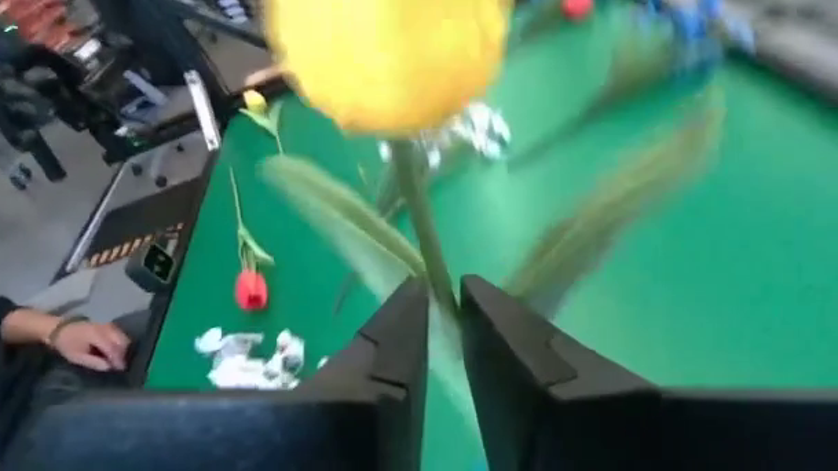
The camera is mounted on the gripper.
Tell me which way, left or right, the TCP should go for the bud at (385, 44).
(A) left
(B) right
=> (A)
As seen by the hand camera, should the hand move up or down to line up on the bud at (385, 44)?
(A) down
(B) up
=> (B)
